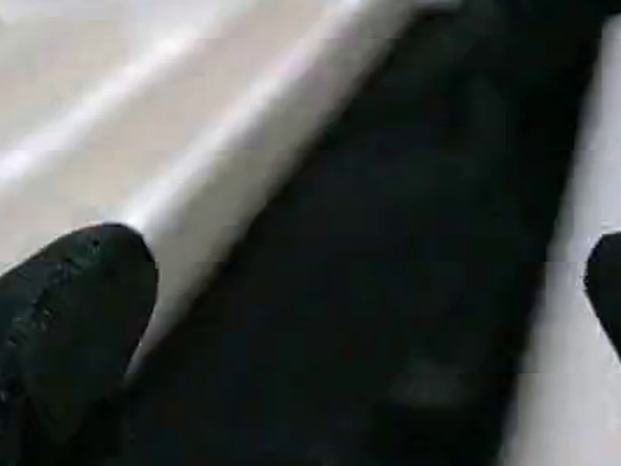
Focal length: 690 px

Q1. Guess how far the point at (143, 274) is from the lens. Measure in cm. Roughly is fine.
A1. Approximately 10cm.

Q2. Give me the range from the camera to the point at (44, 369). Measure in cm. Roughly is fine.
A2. Approximately 7cm.

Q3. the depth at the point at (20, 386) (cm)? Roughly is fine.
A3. Approximately 7cm.

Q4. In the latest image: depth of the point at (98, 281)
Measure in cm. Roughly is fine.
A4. Approximately 9cm.

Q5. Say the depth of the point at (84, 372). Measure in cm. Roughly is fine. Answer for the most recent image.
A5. Approximately 8cm.

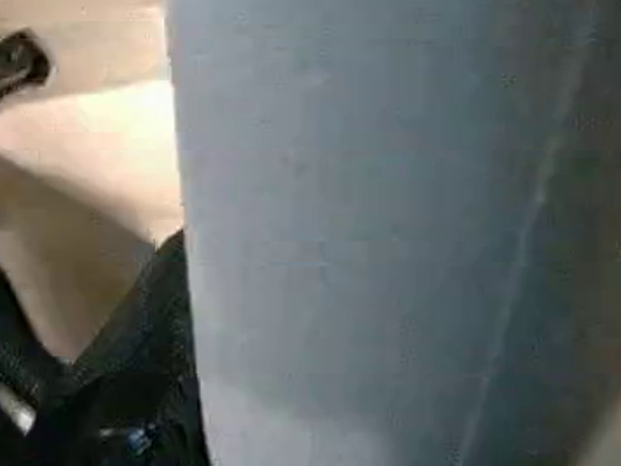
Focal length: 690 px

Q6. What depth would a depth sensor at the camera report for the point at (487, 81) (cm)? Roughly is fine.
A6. Approximately 4cm.

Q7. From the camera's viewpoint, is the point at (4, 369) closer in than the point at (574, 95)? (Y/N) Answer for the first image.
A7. Y.

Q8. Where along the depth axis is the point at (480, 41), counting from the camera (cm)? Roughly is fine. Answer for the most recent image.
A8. Approximately 4cm.

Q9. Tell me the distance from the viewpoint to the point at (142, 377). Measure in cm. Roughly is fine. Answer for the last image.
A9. Approximately 7cm.

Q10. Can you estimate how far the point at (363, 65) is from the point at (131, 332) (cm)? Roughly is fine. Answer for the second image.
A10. Approximately 4cm.

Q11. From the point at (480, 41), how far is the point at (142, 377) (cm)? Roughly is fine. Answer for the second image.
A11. Approximately 5cm.

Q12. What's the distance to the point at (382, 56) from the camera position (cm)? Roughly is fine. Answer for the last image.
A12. Approximately 4cm.

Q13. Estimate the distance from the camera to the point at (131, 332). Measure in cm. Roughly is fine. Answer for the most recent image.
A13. Approximately 7cm.

